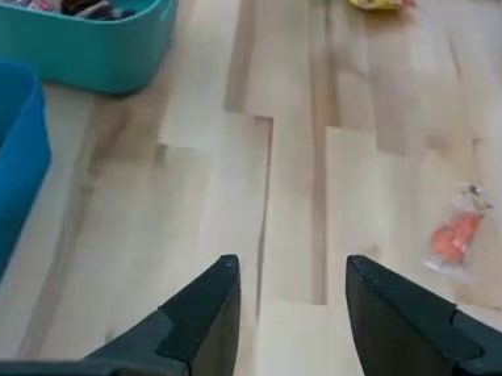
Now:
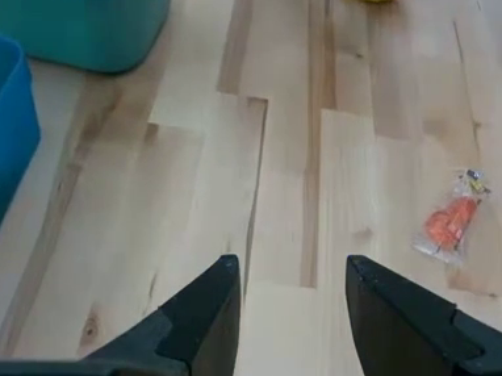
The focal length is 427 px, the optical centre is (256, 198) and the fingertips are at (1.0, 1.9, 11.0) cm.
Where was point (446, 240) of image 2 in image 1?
[451, 255]
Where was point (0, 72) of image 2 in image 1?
[16, 99]
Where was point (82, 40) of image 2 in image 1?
[91, 63]
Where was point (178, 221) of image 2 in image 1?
[189, 241]
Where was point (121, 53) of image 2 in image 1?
[130, 75]
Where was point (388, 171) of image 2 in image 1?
[392, 187]
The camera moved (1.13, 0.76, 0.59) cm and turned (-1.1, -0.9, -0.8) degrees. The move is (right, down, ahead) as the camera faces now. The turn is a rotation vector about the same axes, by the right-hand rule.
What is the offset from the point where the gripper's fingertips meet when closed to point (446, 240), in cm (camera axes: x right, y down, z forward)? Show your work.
Match in image 1: (451, 255)
Lens distortion: small, but there's too little parallax to triangulate reliably
Depth ≈ 29.4 cm
Right of the camera = (x - centre x) · depth / focal length = (446 - 256) · 29.4 / 427 = 13.1 cm
Down from the camera = (y - centre y) · depth / focal length = (240 - 198) · 29.4 / 427 = 2.9 cm
Offset = (right, down, depth) - fingertips = (13.1, 2.9, 29.4) - (1.0, 1.9, 11.0) = (12.1, 1.0, 18.4) cm
If I closed now, would that point be between the fingertips? no
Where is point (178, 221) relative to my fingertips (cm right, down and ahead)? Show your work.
Match in image 1: (189, 241)
Lens distortion: small, but there's too little parallax to triangulate reliably
Depth ≈ 27.7 cm
Right of the camera = (x - centre x) · depth / focal length = (178 - 256) · 27.7 / 427 = -5.1 cm
Down from the camera = (y - centre y) · depth / focal length = (221 - 198) · 27.7 / 427 = 1.5 cm
Offset = (right, down, depth) - fingertips = (-5.1, 1.5, 27.7) - (1.0, 1.9, 11.0) = (-6.1, -0.4, 16.7) cm
If I closed now, would that point be between the fingertips? no
